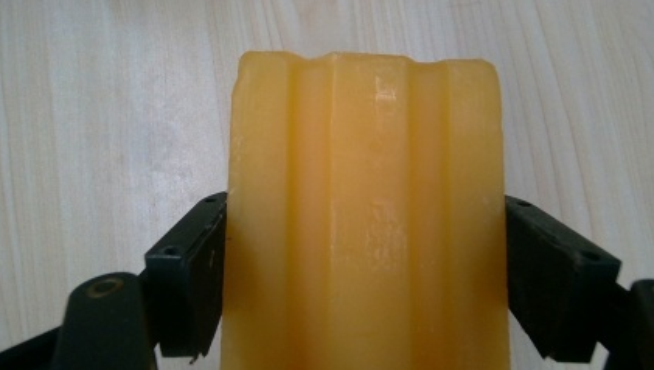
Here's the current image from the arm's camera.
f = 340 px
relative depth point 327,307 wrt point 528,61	-107 millimeters
